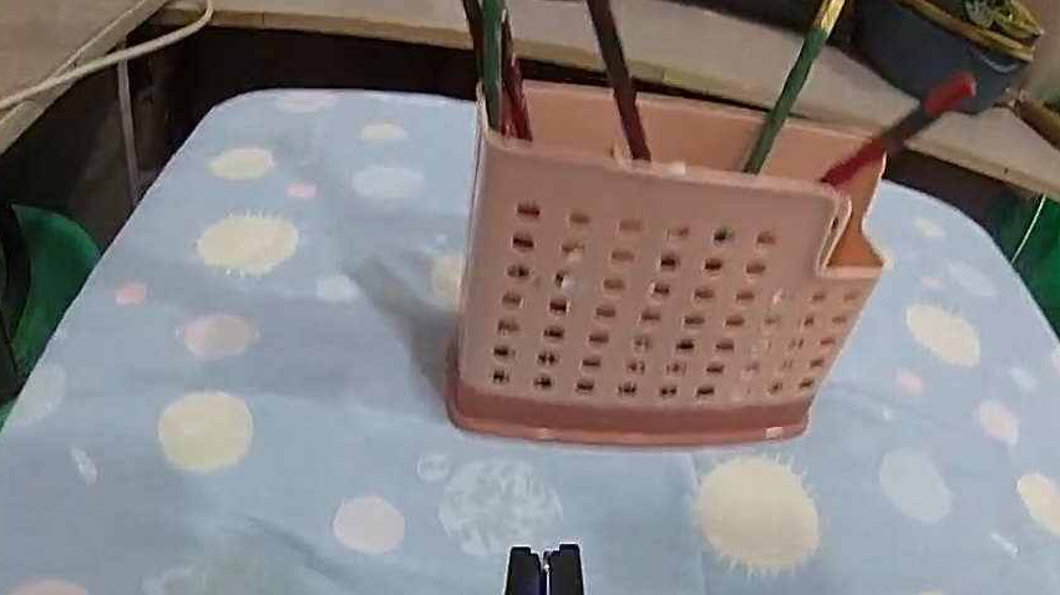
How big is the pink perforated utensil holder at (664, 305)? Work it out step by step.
Actual size: about 16.0 cm
Edge pixels: (650, 445), (691, 101)
Apparent size = sqrt((691 - 650)^2 + (445 - 101)^2) = 346 px
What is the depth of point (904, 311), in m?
0.488
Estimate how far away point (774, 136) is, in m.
0.318
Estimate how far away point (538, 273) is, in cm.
29.5
